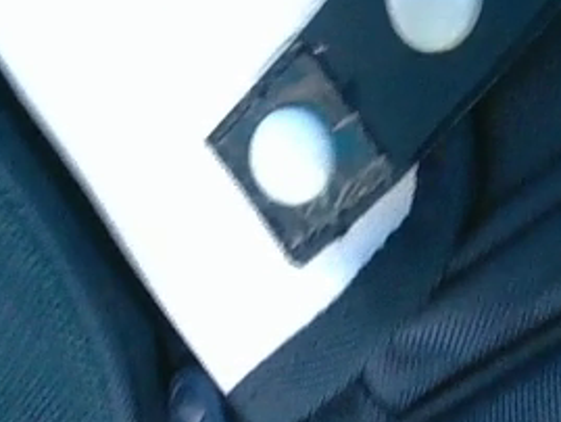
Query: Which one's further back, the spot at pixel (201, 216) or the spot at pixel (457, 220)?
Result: The more distant is the spot at pixel (201, 216).
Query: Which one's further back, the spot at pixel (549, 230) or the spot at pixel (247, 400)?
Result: The more distant is the spot at pixel (247, 400).
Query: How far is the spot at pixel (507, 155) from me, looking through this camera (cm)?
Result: Somewhere near 10.8 cm.
